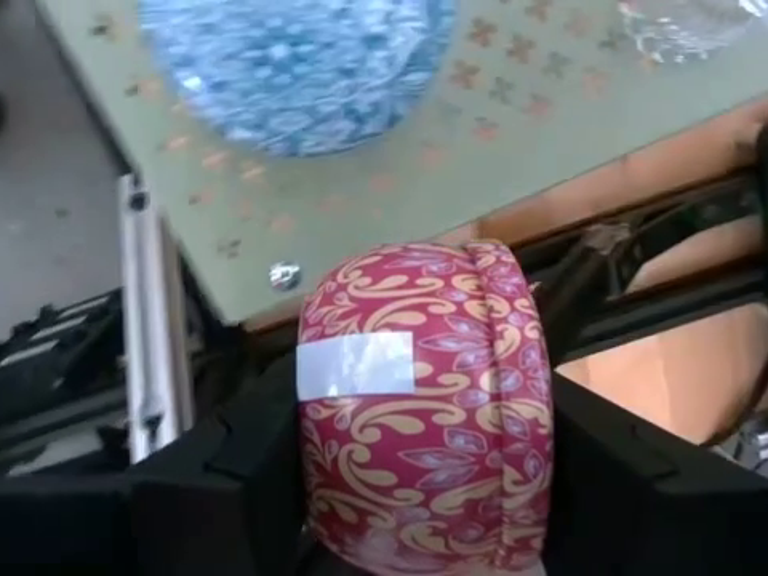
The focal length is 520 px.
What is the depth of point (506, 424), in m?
0.072
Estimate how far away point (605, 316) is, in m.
0.292
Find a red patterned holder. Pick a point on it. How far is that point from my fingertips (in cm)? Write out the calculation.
Where the fingertips would meet: at (416, 372), depth ≈ 10.9 cm
Red patterned holder: at (428, 407), depth ≈ 7.3 cm
Forward = object depth - fingertip depth = 7.3 - 10.9 = -3.6 cm
Right of the fingertips ≈ -0.2 cm
Down from the fingertips ≈ -0.1 cm
Straight-line distance = √(forward² + right² + down²) = √((-3.6)² + (-0.2)² + (-0.1)²) = 3.6 cm
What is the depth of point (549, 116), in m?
0.143
